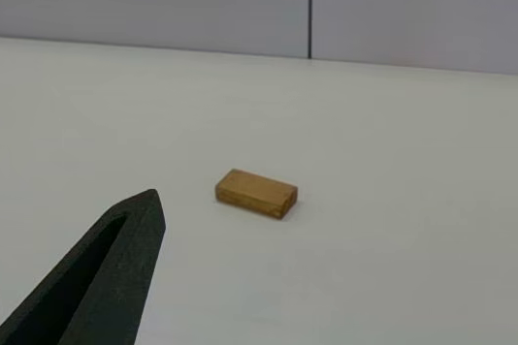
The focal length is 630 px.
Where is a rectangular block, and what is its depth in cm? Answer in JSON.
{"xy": [250, 192], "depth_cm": 47.6}
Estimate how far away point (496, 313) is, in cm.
40.8
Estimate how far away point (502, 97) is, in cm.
64.5
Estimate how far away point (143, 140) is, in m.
0.55
